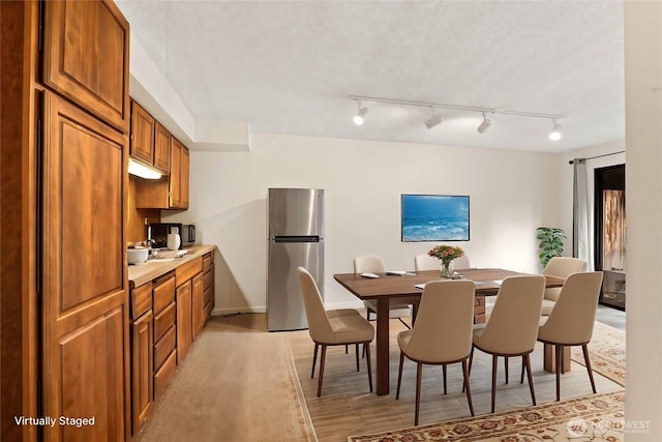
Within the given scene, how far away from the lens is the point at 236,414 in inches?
86.7

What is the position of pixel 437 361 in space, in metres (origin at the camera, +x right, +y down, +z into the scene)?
(0.68, 0.90, 2.10)

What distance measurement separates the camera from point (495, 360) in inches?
87.2

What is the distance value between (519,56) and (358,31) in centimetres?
125

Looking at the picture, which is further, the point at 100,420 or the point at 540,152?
the point at 540,152

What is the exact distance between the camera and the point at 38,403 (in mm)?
1001

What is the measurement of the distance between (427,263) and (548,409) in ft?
5.96

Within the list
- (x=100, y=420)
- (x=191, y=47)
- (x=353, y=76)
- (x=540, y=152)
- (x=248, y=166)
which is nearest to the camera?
(x=100, y=420)

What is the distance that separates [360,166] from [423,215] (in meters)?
1.28

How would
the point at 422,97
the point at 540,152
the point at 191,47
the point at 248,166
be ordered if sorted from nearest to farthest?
the point at 191,47, the point at 422,97, the point at 248,166, the point at 540,152

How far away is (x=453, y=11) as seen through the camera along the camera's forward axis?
1.89m

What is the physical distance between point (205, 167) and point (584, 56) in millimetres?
4153

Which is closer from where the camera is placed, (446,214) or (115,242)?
(115,242)

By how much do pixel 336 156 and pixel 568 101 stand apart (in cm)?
278

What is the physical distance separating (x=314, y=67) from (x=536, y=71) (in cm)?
180

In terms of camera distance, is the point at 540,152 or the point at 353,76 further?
the point at 540,152

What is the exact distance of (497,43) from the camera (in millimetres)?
2240

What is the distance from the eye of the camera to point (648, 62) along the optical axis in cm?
73

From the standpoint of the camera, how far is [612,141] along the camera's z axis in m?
4.88

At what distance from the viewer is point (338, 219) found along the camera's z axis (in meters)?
4.84

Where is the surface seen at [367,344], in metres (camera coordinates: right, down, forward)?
(0.28, 0.95, 2.53)

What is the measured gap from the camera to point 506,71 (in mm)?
2670

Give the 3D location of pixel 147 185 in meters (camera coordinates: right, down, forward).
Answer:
(-2.03, -0.39, 3.61)
